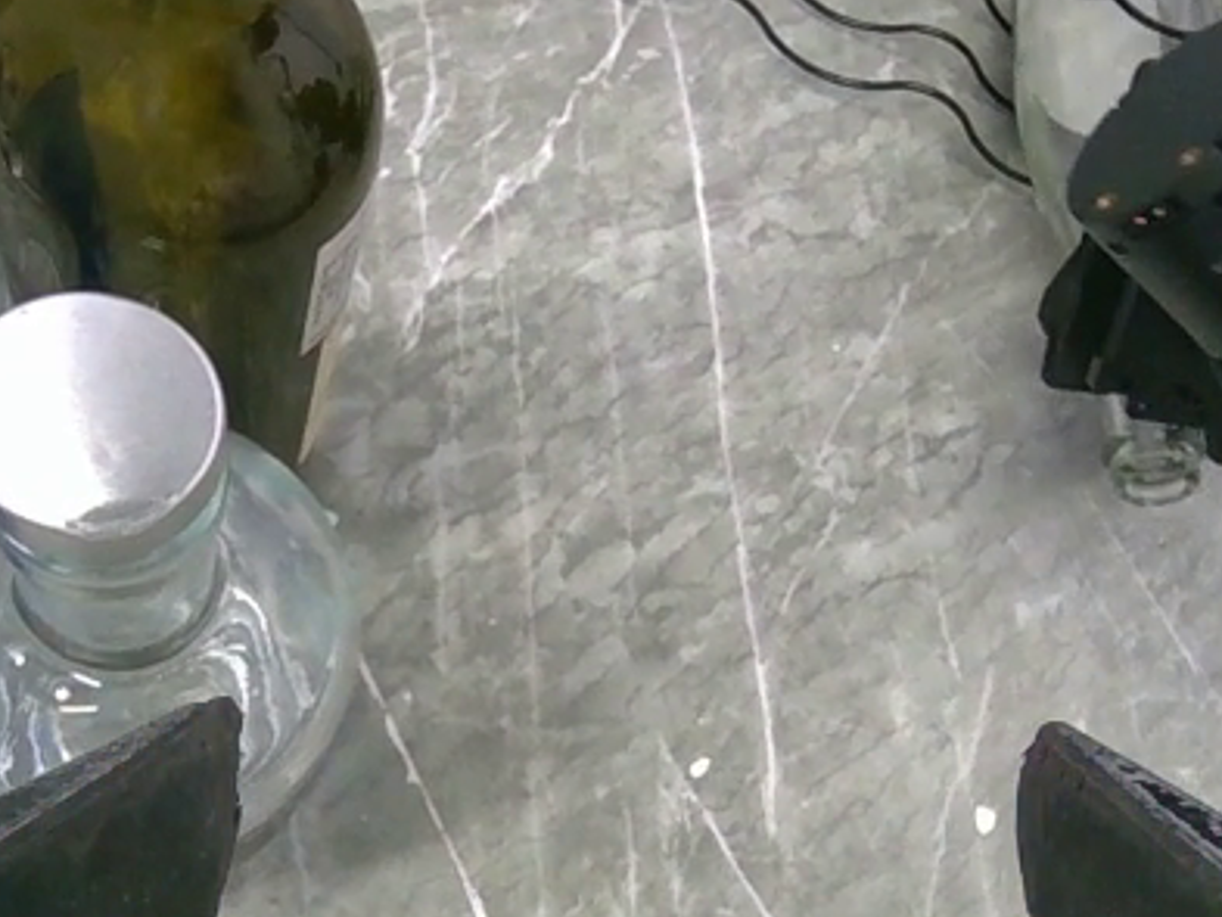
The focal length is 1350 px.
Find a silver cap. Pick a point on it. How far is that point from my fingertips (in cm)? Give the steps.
Where the fingertips would meet: at (625, 739), depth ≈ 14.9 cm
Silver cap: at (85, 408), depth ≈ 16.8 cm
Ahead = object depth - fingertip depth = 16.8 - 14.9 = 1.9 cm
Right of the fingertips ≈ -6.9 cm
Down from the fingertips ≈ -3.9 cm
Straight-line distance = √(ahead² + right² + down²) = √(1.9² + (-6.9)² + (-3.9)²) = 8.2 cm
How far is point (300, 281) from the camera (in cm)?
26.5
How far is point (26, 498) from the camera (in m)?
0.163
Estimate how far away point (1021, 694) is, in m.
0.491
